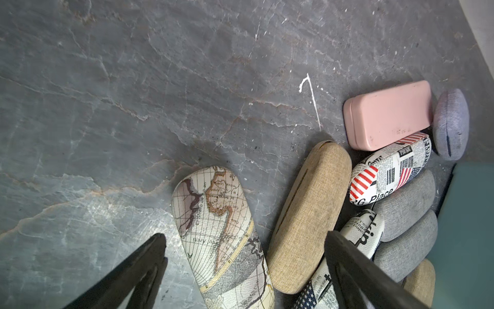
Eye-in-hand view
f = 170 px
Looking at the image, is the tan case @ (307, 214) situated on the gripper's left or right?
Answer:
Right
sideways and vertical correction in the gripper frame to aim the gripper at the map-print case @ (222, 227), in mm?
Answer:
Left: 20 millimeters, then down: 32 millimeters
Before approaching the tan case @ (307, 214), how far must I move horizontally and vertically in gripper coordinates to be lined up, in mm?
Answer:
Right: 64 millimeters, then down: 51 millimeters
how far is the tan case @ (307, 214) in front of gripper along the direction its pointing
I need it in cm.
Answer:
6.9 centimeters
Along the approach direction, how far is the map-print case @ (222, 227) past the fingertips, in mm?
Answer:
38 millimeters
